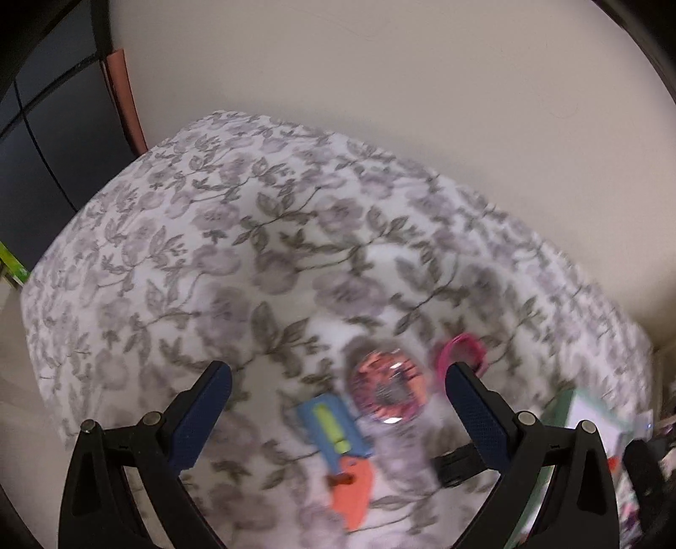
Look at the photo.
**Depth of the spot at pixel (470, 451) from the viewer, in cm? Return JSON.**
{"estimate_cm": 17.5}

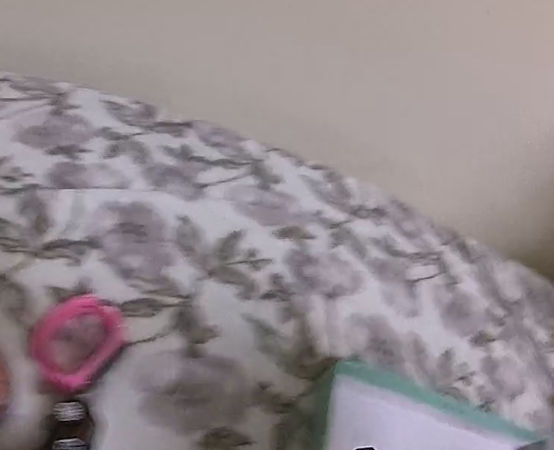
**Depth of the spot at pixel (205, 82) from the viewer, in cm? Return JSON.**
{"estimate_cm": 46.6}

